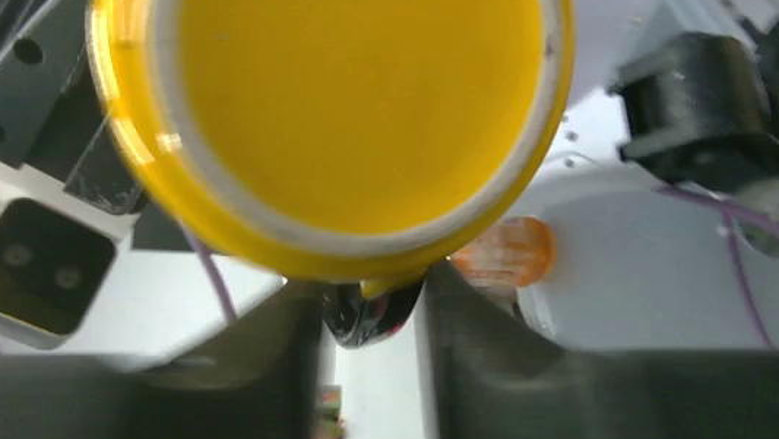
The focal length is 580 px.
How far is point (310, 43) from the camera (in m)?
0.094
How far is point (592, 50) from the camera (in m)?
0.677
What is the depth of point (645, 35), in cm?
61.3
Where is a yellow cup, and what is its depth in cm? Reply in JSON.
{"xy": [332, 37], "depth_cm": 9.5}
